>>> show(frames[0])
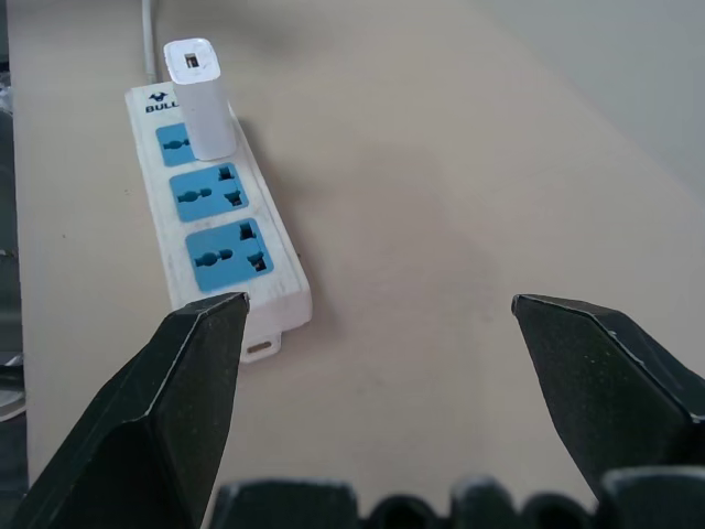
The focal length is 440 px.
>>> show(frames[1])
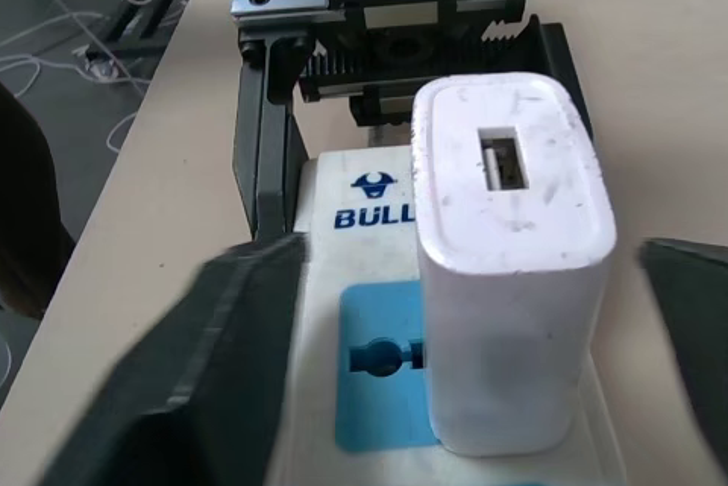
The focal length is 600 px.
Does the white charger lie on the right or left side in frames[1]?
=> right
